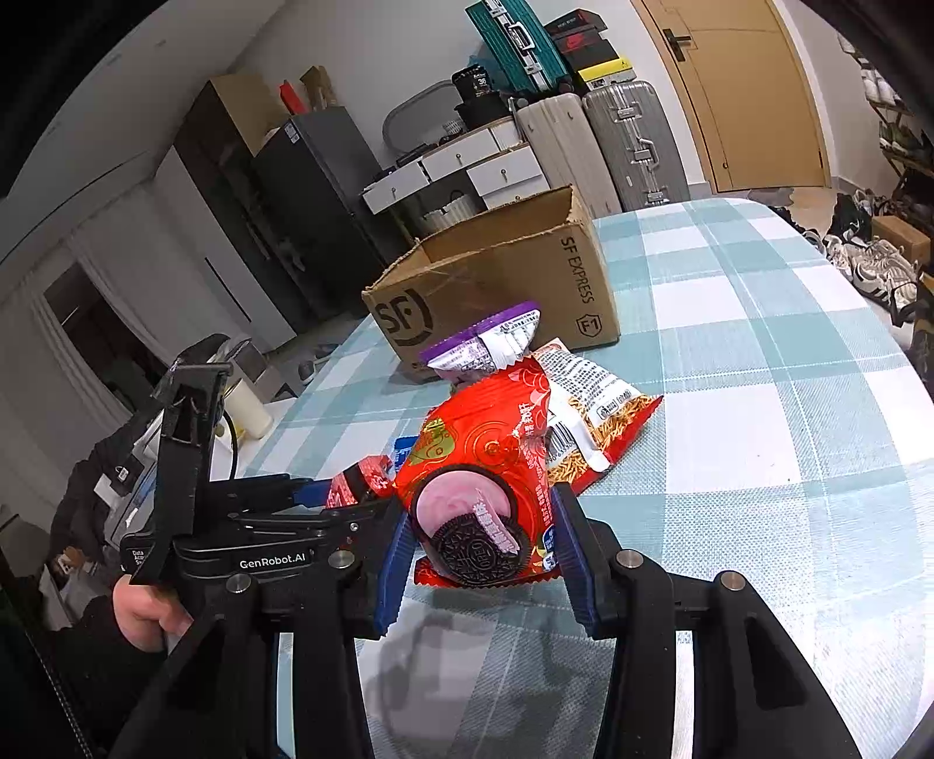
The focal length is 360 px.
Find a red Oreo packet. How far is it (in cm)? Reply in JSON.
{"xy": [471, 483], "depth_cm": 10.1}
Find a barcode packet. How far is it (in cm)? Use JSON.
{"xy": [598, 412], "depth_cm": 19.9}
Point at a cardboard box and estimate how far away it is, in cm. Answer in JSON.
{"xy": [536, 249], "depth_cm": 24.6}
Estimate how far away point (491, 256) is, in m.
0.260
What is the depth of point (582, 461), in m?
0.198
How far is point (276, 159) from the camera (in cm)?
177.0
